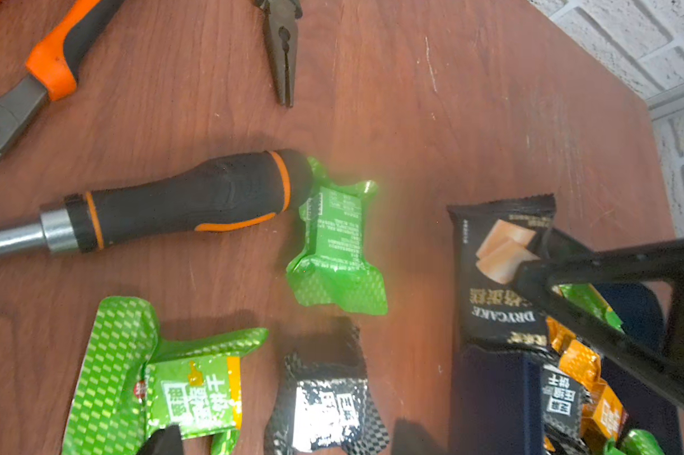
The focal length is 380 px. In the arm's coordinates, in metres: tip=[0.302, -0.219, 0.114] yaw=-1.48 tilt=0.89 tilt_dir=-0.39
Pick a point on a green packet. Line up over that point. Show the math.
Green packet: at (330, 273)
Going straight down, the gripper lands at: (198, 399)
Offset right in the picture ≈ 0.073 m
Offset up in the picture ≈ 0.058 m
Picture right, in the arm's axes = (cos(yaw), sin(yaw)) = (cos(-1.48), sin(-1.48)) = (0.091, -0.996)
Picture up, in the arm's axes = (-sin(yaw), cos(yaw)) = (0.996, 0.091)
Move = offset right * picture right + offset up * picture up = 0.073 * (0.091, -0.996) + 0.058 * (0.996, 0.091) = (0.064, -0.067) m
Goal = tip + move = (0.302, -0.219) + (0.064, -0.067) = (0.366, -0.286) m
Distance to move = sqrt(0.064^2 + (-0.067)^2) = 0.093 m
Already lined up (within 0.02 m)? 0.093 >= 0.02, so no
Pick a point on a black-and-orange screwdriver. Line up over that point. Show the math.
Black-and-orange screwdriver: at (237, 189)
Going straight down, the gripper lands at: (198, 399)
Offset right in the picture ≈ 0.009 m
Offset up in the picture ≈ 0.088 m
Picture right, in the arm's axes = (cos(yaw), sin(yaw)) = (cos(-1.48), sin(-1.48)) = (0.091, -0.996)
Picture up, in the arm's axes = (-sin(yaw), cos(yaw)) = (0.996, 0.091)
Move = offset right * picture right + offset up * picture up = 0.009 * (0.091, -0.996) + 0.088 * (0.996, 0.091) = (0.088, -0.001) m
Goal = tip + move = (0.302, -0.219) + (0.088, -0.001) = (0.390, -0.220) m
Distance to move = sqrt(0.088^2 + (-0.001)^2) = 0.088 m
Already lined up (within 0.02 m)? 0.088 >= 0.02, so no
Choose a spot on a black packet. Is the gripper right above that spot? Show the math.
Black packet: at (502, 324)
Going straight down, the gripper lands at: (198, 399)
Offset right in the picture ≈ 0.148 m
Offset up in the picture ≈ 0.031 m
Picture right, in the arm's axes = (cos(yaw), sin(yaw)) = (cos(-1.48), sin(-1.48)) = (0.091, -0.996)
Picture up, in the arm's axes = (-sin(yaw), cos(yaw)) = (0.996, 0.091)
Move = offset right * picture right + offset up * picture up = 0.148 * (0.091, -0.996) + 0.031 * (0.996, 0.091) = (0.044, -0.145) m
Goal = tip + move = (0.302, -0.219) + (0.044, -0.145) = (0.346, -0.364) m
Distance to move = sqrt(0.044^2 + (-0.145)^2) = 0.152 m
Lined up (within 0.02 m)? 0.152 >= 0.02, so no
